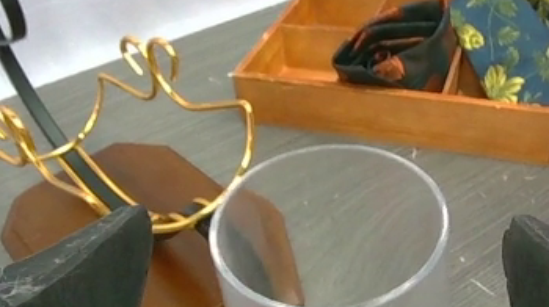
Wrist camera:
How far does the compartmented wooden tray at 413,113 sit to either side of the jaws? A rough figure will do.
right: 6 centimetres
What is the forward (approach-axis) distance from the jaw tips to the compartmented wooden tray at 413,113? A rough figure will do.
~24 centimetres
